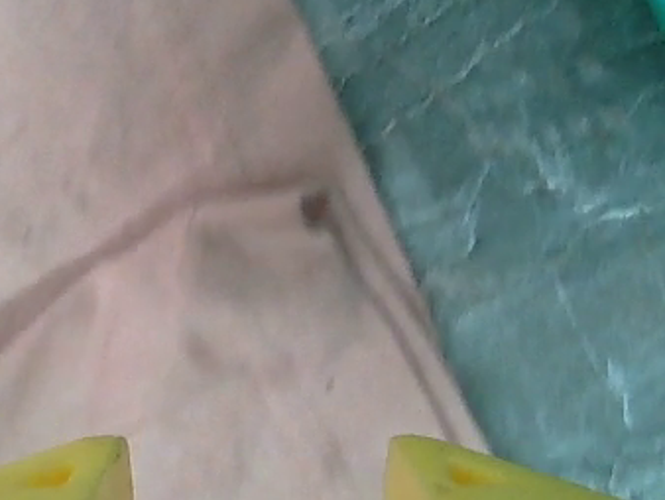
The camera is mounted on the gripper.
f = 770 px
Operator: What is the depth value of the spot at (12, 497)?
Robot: Approximately 0.074 m
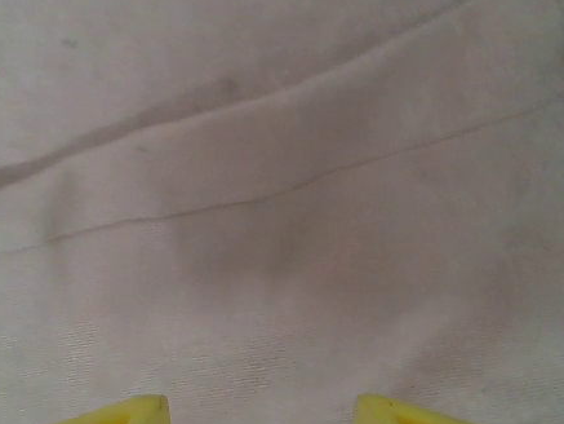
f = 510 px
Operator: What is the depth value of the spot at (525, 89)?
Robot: Approximately 0.119 m
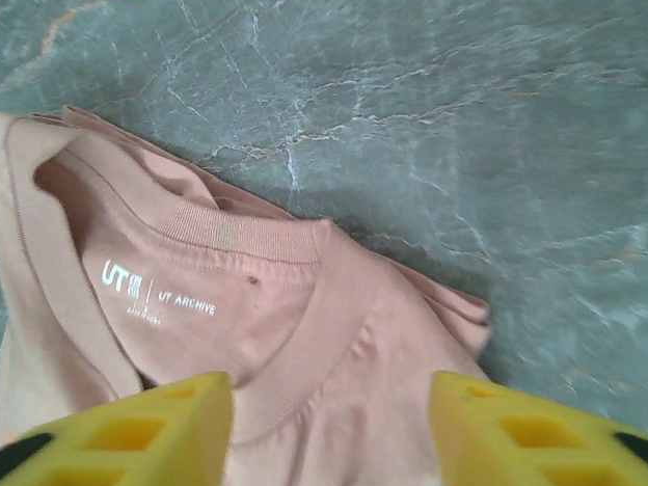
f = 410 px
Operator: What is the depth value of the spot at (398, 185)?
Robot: Approximately 0.167 m
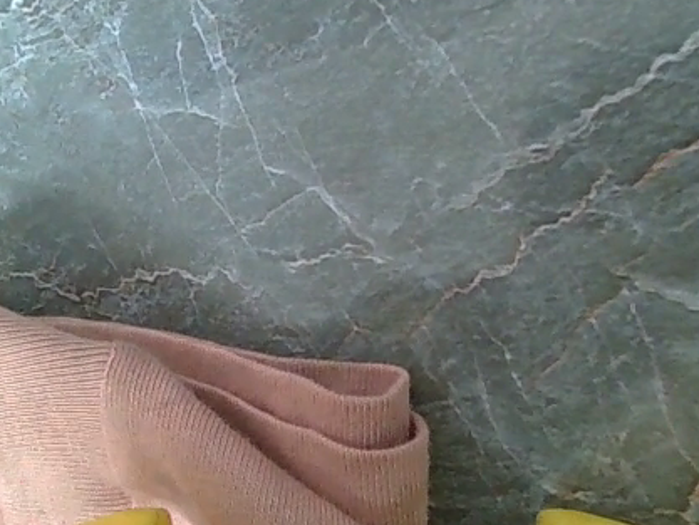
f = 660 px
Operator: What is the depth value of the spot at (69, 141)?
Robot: Approximately 0.110 m
